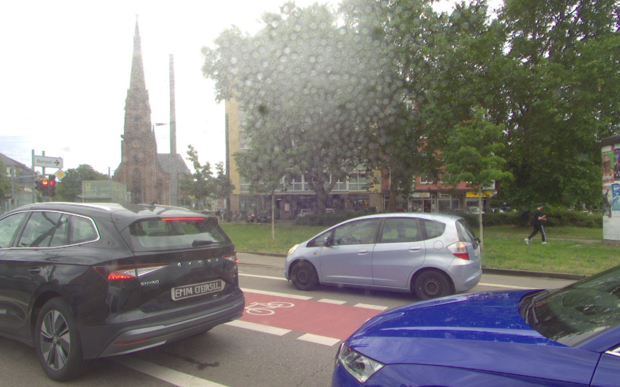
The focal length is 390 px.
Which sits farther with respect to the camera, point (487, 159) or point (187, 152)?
point (187, 152)

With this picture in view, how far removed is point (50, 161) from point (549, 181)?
29119 mm

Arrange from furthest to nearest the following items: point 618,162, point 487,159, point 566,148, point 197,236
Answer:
point 566,148 > point 618,162 > point 487,159 > point 197,236

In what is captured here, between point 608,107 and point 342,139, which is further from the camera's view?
point 342,139

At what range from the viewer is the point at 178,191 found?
2317 centimetres

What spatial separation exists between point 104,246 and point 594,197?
25139mm

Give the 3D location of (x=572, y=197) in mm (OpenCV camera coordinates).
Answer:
(14780, 215, 22187)

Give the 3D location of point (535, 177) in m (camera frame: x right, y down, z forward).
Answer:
(13.71, -0.92, 23.98)

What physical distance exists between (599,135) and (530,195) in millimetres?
5665

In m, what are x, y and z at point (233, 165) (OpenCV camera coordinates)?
(-9.96, -3.50, 51.04)

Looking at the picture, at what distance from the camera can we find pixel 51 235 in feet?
12.8

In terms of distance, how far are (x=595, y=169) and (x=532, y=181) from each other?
333 cm

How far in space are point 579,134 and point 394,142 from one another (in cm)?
1017

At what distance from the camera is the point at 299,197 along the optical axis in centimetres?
5110

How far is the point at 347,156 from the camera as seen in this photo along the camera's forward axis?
27.1 meters

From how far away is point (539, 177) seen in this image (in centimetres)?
2449

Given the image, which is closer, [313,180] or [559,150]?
[559,150]

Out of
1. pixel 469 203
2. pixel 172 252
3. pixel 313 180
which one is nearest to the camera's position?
pixel 172 252

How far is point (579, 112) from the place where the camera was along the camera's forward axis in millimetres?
19311

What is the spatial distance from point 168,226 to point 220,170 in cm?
3425

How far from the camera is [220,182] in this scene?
123 feet

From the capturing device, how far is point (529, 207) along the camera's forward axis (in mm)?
24359

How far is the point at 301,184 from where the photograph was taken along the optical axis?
164ft
